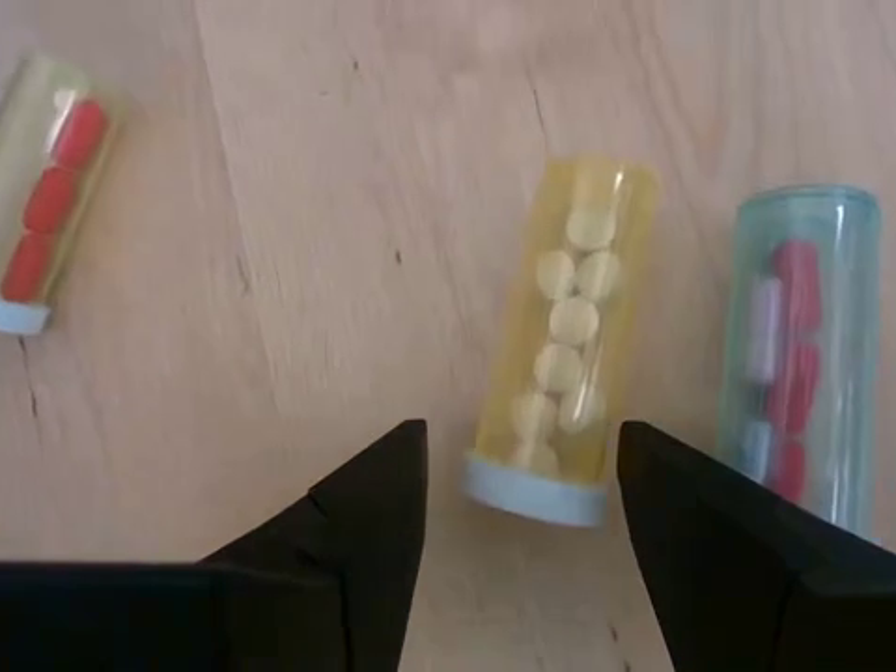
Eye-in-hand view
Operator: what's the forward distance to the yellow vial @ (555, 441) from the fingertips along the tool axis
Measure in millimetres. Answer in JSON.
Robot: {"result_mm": 6}
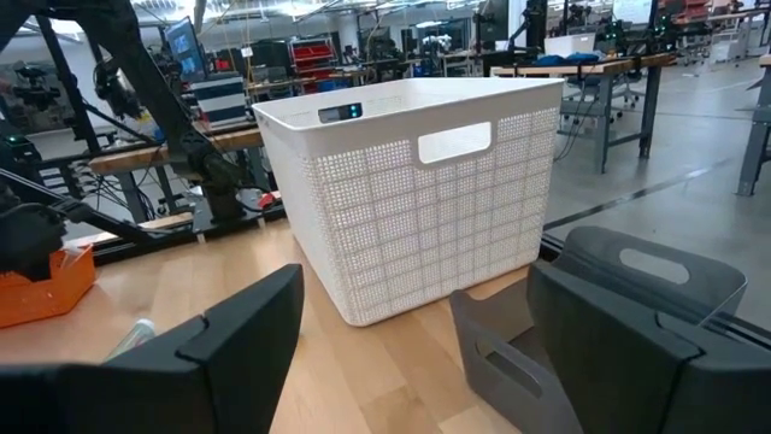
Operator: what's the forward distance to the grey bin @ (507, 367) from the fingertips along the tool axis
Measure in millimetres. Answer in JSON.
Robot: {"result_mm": 122}
